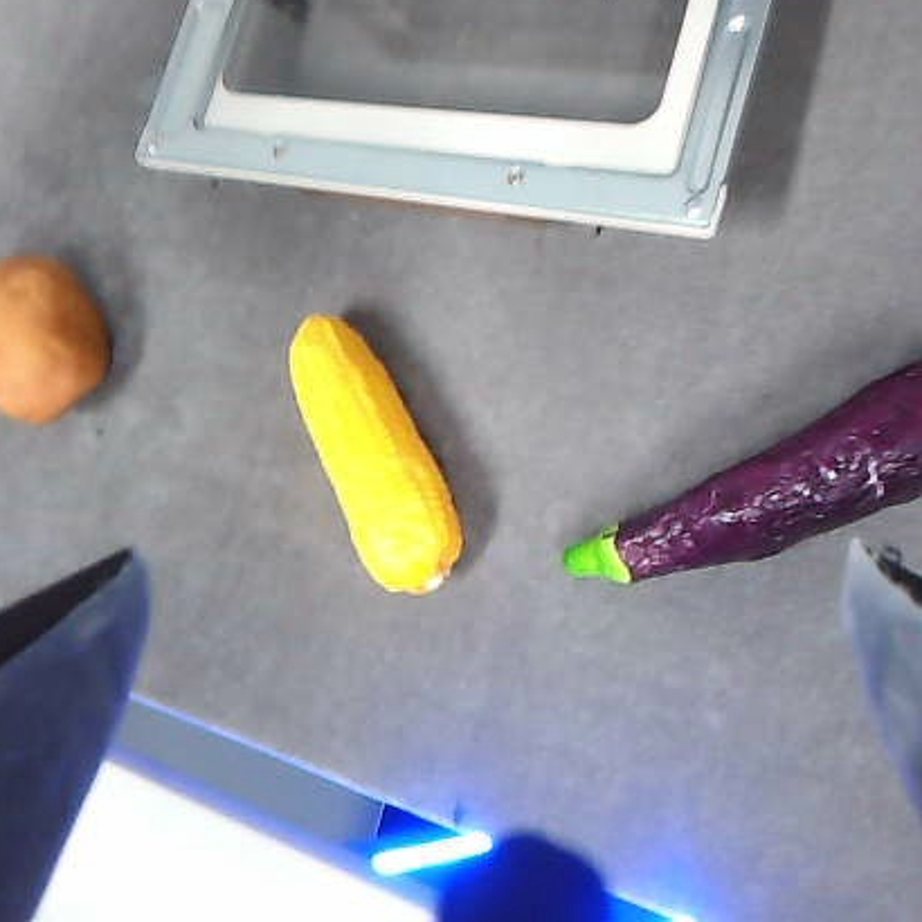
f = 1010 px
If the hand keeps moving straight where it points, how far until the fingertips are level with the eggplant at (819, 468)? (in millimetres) 205 millimetres.
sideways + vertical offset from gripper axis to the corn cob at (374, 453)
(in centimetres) Left 5.5 centimetres; down 10.7 centimetres.
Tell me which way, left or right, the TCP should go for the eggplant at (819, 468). Right.
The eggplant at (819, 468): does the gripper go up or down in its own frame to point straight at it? Down.
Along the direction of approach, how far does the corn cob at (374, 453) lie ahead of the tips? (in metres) 0.263 metres.
